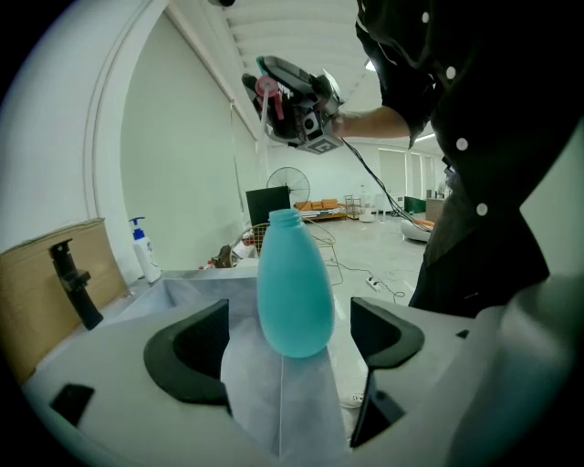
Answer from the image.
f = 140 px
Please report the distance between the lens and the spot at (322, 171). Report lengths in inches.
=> about 170.2 inches
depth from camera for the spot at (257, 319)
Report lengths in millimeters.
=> about 312 millimeters
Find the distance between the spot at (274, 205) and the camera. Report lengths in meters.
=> about 1.290 meters
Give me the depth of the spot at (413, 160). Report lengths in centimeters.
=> about 418.5 centimeters
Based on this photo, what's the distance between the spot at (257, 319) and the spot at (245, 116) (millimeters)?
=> about 3192 millimeters
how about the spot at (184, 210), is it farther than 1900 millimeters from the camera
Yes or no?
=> no
